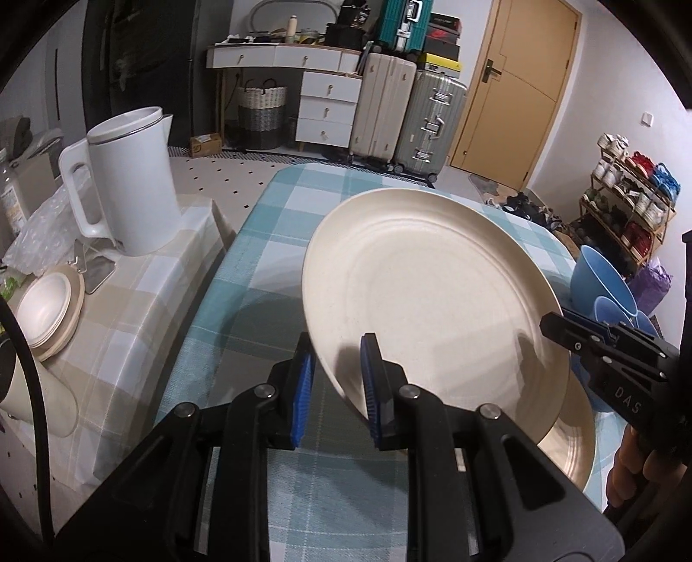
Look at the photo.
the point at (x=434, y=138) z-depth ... 1.74 m.
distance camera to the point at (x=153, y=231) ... 0.42 m.
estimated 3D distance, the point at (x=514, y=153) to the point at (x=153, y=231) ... 3.17 m.
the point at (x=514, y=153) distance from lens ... 2.24 m.
